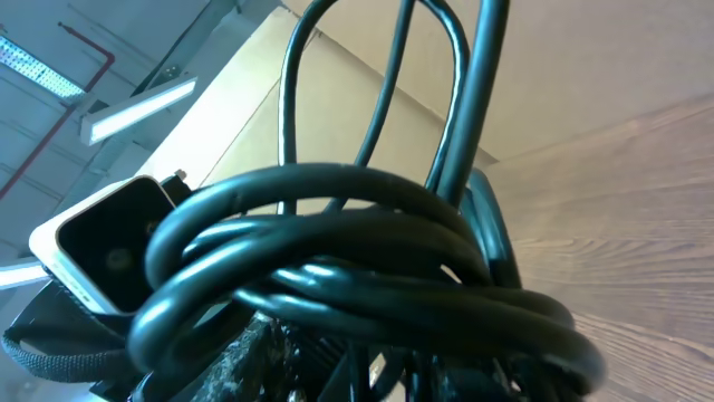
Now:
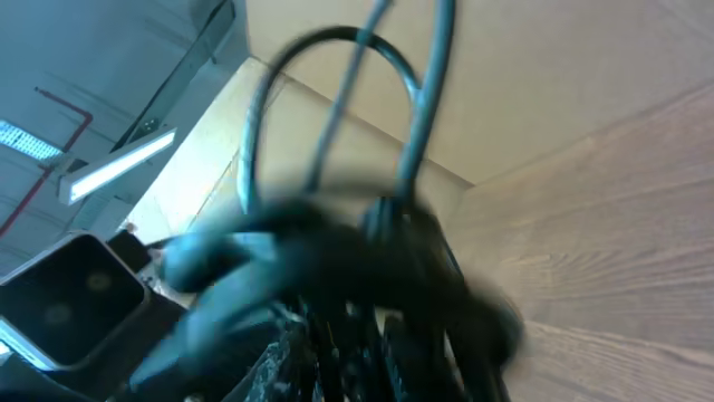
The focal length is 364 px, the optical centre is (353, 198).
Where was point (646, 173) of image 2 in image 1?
[695, 164]
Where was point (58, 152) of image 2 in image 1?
[80, 91]
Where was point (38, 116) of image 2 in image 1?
[61, 53]
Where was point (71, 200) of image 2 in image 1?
[92, 141]
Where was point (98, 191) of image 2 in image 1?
[117, 134]
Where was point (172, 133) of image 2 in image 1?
[193, 82]
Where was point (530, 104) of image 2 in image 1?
[574, 79]
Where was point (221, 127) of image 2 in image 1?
[245, 78]
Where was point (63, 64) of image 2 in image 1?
[86, 0]
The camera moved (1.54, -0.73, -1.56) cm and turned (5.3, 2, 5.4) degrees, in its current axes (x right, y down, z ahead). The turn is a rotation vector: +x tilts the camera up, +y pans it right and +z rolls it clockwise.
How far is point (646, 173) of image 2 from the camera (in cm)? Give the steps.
Match in image 1: (695, 164)
Lens distortion: small
Without the rotation = (695, 164) rotated by (-5.3, -2, -5.4) degrees = (666, 168)
Disparity in x = 666 - 646 = 20 px
Pixels from centre = 666 - 353 = 313 px
Depth = (focal length × move right - pixels from centre × move ahead) / disparity = (364 × 1.54 - 313 × (-1.56)) / 20 = (560.56 - (-488.28)) / 20 = 1048.84 / 20 = 52.4 cm
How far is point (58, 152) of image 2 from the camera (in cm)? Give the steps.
Match in image 1: (80, 91)
Lens distortion: small
Without the rotation = (80, 91) rotated by (-5.3, -2, -5.4) degrees = (58, 151)
Disparity in y = 151 - 152 = -1 px, too small to triangulate
Depth ≈ 301.7 cm
